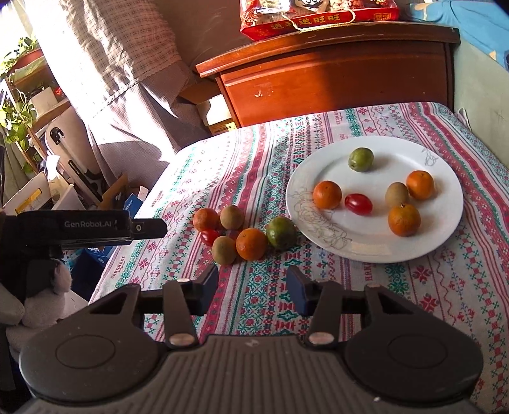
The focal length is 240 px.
Question: Is the green round fruit's width under 0.05 meters? Answer yes or no.
Answer: yes

Question: Which is more close to camera, the red cherry tomato or the green round fruit?
Answer: the green round fruit

Question: Give the depth of the round white plate relative to the camera.
Answer: 0.179 meters

